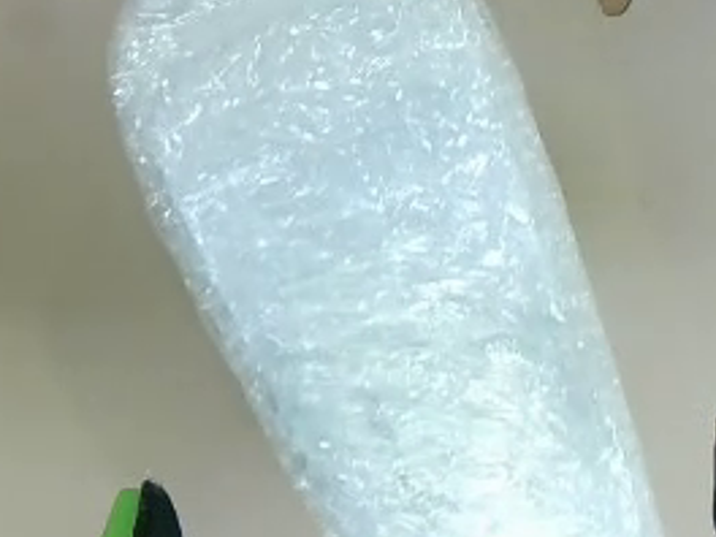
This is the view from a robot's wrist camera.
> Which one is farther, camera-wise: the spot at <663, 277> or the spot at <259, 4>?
spot at <663, 277>
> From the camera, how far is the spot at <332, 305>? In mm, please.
140
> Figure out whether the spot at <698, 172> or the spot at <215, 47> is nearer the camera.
spot at <215, 47>
